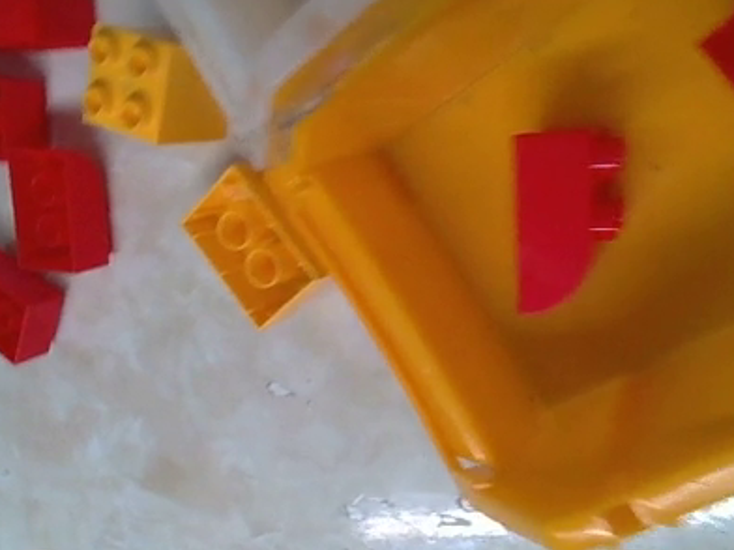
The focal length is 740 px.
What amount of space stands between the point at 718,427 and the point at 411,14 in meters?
0.106

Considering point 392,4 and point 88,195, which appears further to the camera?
point 88,195

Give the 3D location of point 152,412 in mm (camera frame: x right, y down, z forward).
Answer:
(-92, 59, 310)

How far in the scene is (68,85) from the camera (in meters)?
0.292

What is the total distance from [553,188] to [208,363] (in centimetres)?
16.1

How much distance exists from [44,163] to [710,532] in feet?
0.864

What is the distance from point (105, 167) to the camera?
292 mm

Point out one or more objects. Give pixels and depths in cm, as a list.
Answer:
- bare worktop [199, 509]: 31.0 cm
- orange bin [425, 345]: 20.3 cm

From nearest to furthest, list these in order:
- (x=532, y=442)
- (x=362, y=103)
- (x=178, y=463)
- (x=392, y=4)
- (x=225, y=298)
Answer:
(x=392, y=4), (x=362, y=103), (x=532, y=442), (x=225, y=298), (x=178, y=463)

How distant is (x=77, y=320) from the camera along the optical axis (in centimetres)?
31.7

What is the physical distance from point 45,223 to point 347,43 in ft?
0.589

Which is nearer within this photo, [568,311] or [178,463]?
[568,311]

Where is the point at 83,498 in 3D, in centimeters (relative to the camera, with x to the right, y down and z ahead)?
(-13.6, 10.7, 34.0)

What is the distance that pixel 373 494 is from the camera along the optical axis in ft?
0.889

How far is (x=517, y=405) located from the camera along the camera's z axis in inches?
8.81

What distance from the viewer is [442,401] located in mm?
203

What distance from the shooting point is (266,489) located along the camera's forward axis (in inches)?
11.50

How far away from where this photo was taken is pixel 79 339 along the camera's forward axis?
0.319 m
